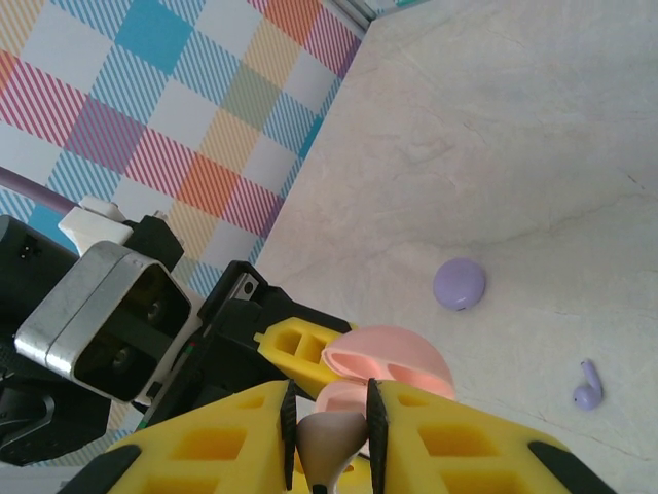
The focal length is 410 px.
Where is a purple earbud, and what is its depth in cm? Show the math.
Location: (586, 391)
Edges: (589, 359), (589, 410)
Size in pixels = 410 - 359 = 51 px
Physical size: about 3.4 cm
Distance from the camera = focal length * physical size / size in pixels = 410 * 3.4 / 51 = 27.3 cm
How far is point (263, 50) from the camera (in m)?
0.706
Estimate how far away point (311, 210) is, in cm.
64.7
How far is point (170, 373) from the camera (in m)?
0.173
